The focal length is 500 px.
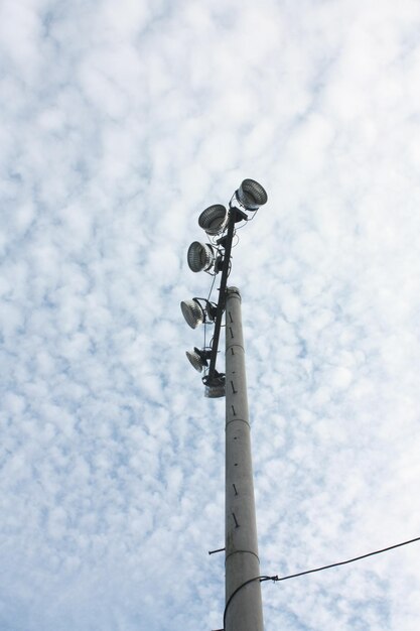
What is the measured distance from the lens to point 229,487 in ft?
19.6

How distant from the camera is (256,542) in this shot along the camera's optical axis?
5.52m

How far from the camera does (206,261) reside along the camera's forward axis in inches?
378

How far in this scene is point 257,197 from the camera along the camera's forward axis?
30.6ft

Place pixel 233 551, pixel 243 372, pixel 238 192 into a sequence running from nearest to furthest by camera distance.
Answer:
pixel 233 551 < pixel 243 372 < pixel 238 192

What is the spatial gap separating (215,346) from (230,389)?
7.90ft

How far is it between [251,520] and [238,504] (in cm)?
23

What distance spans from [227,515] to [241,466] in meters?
0.66

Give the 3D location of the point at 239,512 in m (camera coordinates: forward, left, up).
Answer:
(5.67, -0.33, -2.24)

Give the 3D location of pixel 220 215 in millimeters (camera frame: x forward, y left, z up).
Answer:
(9453, -191, 1902)

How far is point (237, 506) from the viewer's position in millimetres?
5723

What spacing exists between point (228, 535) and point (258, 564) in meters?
0.44

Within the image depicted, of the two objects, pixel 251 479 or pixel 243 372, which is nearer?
pixel 251 479

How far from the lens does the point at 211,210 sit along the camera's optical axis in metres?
9.45

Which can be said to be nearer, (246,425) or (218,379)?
(246,425)

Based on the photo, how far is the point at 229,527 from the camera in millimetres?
5633

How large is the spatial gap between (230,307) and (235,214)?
1.89 metres

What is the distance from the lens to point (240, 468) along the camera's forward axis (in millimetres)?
6168

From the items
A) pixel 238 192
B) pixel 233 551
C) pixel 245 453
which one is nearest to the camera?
pixel 233 551

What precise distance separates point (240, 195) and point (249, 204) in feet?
0.79

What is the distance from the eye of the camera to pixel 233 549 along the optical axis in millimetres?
5410

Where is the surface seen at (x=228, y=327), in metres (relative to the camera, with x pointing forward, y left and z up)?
(8.54, -0.31, -0.20)

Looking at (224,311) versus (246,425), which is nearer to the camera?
(246,425)
